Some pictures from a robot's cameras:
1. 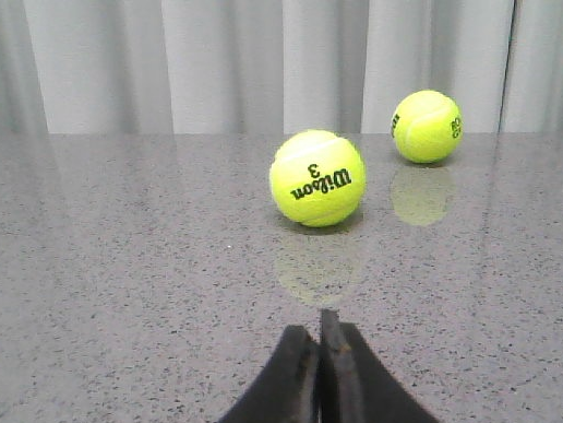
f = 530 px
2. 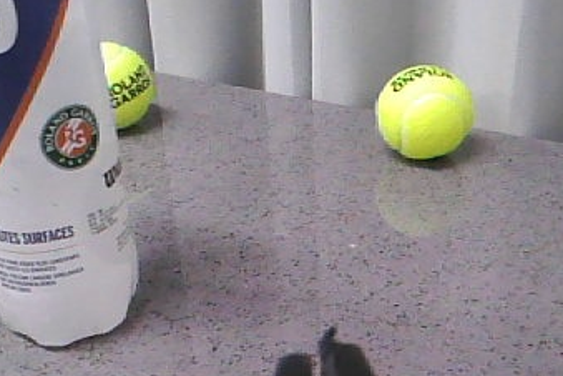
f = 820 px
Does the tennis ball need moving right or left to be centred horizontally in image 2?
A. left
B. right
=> A. left
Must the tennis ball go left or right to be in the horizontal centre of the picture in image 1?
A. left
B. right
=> A. left
